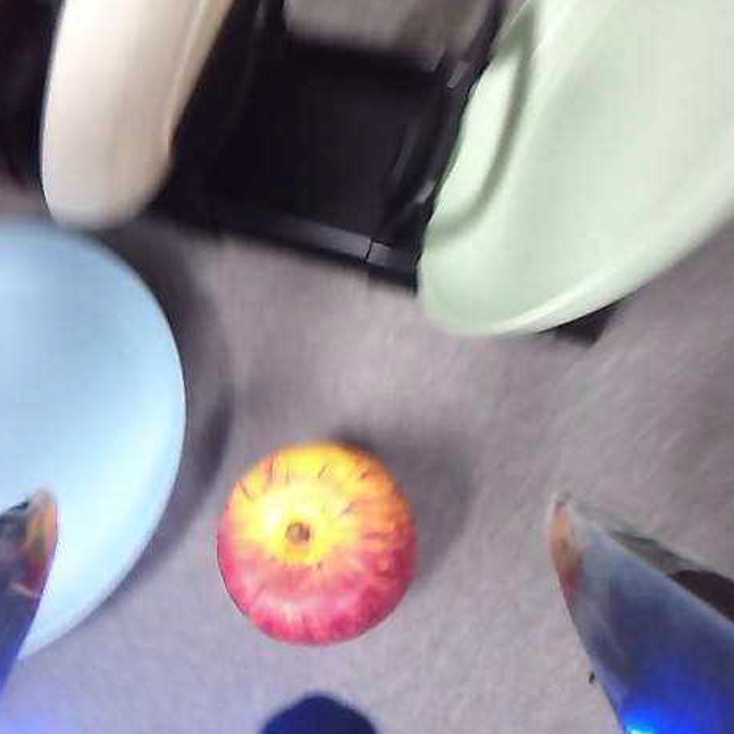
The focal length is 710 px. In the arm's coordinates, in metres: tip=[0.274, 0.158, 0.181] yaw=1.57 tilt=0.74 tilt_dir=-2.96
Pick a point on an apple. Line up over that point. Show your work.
Apple: pixel (317, 547)
Where the gripper would land: (355, 566)
Error right in the picture ≈ -0.013 m
Error up in the picture ≈ 0.006 m
Picture right, in the arm's axes = (cos(yaw), sin(yaw)) = (cos(1.57), sin(1.57)) = (0.001, 1.000)
Picture up, in the arm's axes = (-sin(yaw), cos(yaw)) = (-1.000, 0.001)
Move = error right * picture right + error up * picture up = -0.013 * (0.001, 1.000) + 0.006 * (-1.000, 0.001) = (-0.006, -0.013) m
New position = tip + move = (0.274, 0.158) + (-0.006, -0.013) = (0.268, 0.145) m
Distance to move = sqrt((-0.006)^2 + (-0.013)^2) = 0.014 m
Lined up before the move (within 0.02 m)? 0.014 < 0.02, so yes
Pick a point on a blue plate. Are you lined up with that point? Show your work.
Blue plate: pixel (3, 368)
Where the gripper would land: (355, 566)
Error right in the picture ≈ -0.174 m
Error up in the picture ≈ 0.098 m
Picture right, in the arm's axes = (cos(yaw), sin(yaw)) = (cos(1.57), sin(1.57)) = (0.001, 1.000)
Picture up, in the arm's axes = (-sin(yaw), cos(yaw)) = (-1.000, 0.001)
Move = error right * picture right + error up * picture up = -0.174 * (0.001, 1.000) + 0.098 * (-1.000, 0.001) = (-0.098, -0.174) m
New position = tip + move = (0.274, 0.158) + (-0.098, -0.174) = (0.176, -0.016) m
Distance to move = sqrt((-0.098)^2 + (-0.174)^2) = 0.200 m
Lined up (within 0.02 m)? 0.200 >= 0.02, so no
